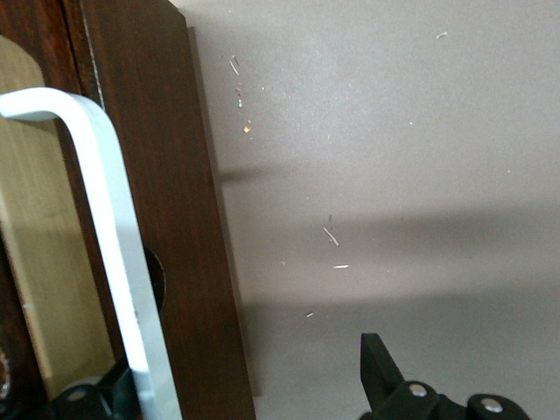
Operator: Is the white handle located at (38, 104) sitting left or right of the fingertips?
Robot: Left.
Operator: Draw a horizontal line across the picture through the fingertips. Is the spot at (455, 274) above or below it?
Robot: Above.
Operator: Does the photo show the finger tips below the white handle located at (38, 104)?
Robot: Yes.
